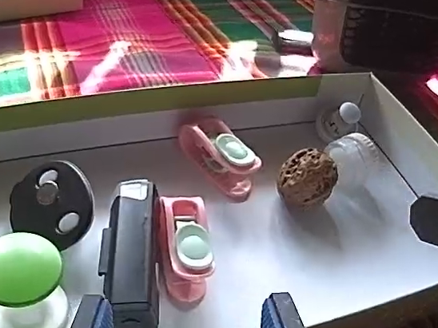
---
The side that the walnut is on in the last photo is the right.
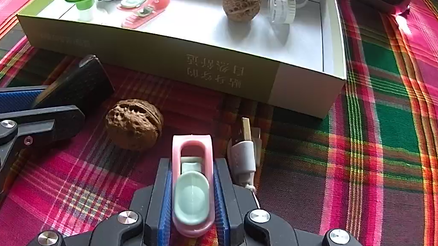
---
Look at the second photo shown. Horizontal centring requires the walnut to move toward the right.
